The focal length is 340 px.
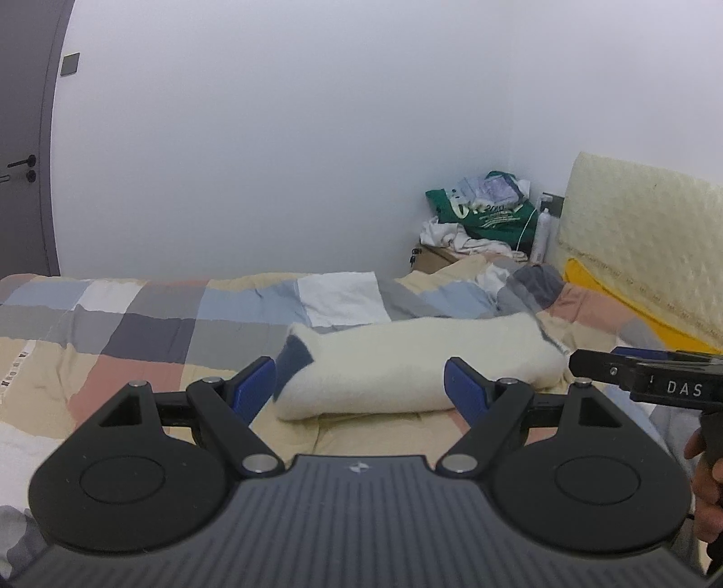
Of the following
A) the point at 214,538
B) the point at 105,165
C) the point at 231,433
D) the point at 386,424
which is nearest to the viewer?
the point at 214,538

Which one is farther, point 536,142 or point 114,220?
point 536,142

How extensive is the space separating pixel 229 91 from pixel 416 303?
1.048 metres

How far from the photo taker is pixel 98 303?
65.0cm

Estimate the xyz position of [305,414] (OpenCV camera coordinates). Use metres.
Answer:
(-0.078, 0.184, 0.461)

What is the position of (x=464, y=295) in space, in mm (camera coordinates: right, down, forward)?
(287, 24, 897)

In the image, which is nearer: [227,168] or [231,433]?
[231,433]

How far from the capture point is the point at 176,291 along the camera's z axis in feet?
2.565

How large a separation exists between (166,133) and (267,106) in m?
0.411

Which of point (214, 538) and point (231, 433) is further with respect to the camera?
point (231, 433)

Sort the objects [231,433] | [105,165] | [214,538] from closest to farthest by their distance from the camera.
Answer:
[214,538]
[231,433]
[105,165]

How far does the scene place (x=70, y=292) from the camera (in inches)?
26.01

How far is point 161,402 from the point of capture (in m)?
0.084

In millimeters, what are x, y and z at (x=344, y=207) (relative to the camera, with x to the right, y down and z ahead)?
(-63, -330, 1392)

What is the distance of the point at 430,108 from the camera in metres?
1.324

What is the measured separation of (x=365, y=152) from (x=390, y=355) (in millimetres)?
1031

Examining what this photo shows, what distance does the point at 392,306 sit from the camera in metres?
0.797

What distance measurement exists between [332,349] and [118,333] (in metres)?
0.459

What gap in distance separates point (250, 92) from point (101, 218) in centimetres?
80.1

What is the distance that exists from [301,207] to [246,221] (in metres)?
0.228

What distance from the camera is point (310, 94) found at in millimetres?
1170

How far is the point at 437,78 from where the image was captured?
127.3cm

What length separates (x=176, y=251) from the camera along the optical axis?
4.070ft
